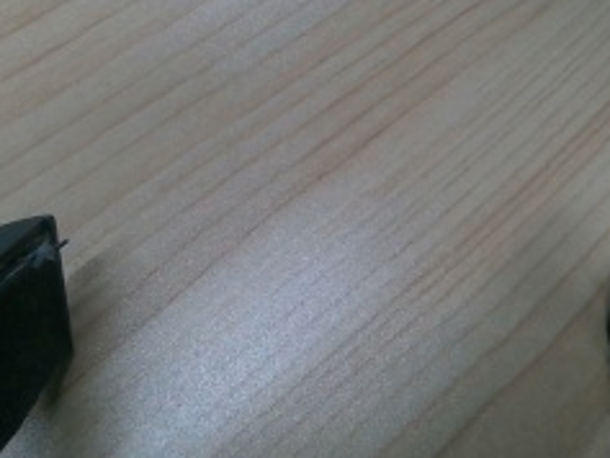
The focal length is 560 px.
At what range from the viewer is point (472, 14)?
127mm

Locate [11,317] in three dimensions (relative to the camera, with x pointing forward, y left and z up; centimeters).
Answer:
(6.9, 3.7, -1.1)

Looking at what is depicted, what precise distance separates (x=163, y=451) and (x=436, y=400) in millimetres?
45

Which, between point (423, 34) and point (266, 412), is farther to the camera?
point (423, 34)

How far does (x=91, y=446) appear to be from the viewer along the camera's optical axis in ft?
0.293

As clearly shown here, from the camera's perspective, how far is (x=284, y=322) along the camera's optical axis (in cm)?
9.8

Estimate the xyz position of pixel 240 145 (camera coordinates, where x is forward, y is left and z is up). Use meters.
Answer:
(0.112, 0.013, 0.017)

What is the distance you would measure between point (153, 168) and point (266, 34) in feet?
0.134

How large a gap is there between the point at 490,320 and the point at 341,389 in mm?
29

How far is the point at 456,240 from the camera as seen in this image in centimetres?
10.5

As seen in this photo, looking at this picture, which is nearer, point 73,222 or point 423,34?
point 73,222

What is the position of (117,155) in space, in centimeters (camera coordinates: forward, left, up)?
(11.0, 3.8, 1.5)

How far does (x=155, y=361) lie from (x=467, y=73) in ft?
0.283

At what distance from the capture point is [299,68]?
4.72 inches

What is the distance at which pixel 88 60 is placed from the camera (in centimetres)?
11.9

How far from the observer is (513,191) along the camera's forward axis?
11.0 cm

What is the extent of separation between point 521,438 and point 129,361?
65mm

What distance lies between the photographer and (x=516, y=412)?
0.094 metres

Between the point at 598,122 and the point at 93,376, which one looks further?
the point at 598,122

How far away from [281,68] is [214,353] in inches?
2.45

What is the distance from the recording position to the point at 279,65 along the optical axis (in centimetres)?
12.0
